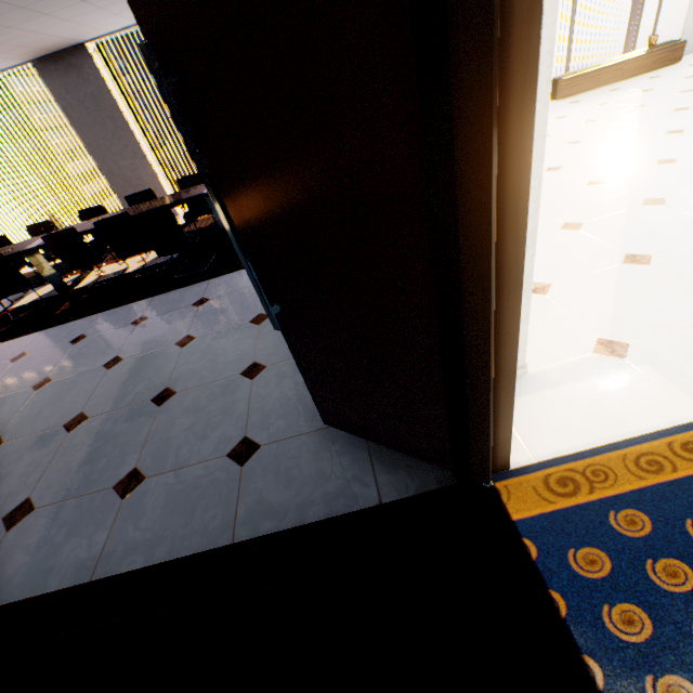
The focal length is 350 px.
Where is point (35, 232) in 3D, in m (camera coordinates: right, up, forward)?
(-5.42, 1.99, 6.03)

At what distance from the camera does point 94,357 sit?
354cm

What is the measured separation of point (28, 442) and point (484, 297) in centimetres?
350

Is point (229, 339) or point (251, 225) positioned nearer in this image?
point (251, 225)

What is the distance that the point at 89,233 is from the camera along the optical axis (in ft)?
16.4

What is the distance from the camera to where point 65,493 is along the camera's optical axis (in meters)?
2.22

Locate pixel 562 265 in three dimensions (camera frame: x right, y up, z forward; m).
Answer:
(1.71, 0.64, 2.74)

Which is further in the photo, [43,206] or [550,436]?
[43,206]

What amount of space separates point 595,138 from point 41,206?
79479mm

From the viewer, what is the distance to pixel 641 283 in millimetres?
2363

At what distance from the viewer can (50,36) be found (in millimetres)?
5094

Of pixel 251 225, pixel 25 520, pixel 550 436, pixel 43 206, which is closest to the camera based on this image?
pixel 251 225

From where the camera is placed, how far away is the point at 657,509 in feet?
4.45

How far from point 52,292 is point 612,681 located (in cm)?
750

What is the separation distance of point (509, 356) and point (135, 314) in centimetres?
427

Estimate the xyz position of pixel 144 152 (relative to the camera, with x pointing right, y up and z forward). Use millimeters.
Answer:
(-4059, 3907, 6965)

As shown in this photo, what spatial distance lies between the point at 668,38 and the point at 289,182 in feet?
36.0

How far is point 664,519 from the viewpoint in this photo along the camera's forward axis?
52.2 inches

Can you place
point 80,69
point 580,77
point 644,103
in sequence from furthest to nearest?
point 580,77, point 80,69, point 644,103

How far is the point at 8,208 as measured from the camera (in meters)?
58.0

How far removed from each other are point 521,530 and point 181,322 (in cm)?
349

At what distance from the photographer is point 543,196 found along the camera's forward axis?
3.79 meters

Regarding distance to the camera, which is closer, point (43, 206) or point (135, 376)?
point (135, 376)
